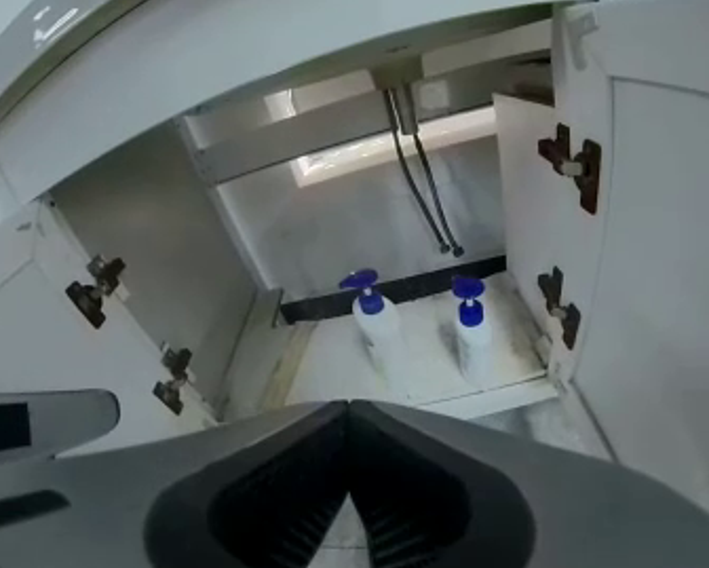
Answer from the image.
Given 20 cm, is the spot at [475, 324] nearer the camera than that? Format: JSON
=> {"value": false}
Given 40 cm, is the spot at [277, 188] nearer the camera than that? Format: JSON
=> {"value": false}
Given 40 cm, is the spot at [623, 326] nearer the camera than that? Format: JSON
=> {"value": true}
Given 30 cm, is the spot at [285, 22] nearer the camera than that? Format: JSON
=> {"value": true}
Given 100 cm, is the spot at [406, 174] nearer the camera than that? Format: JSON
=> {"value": true}
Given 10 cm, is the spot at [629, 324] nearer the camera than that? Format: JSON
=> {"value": false}
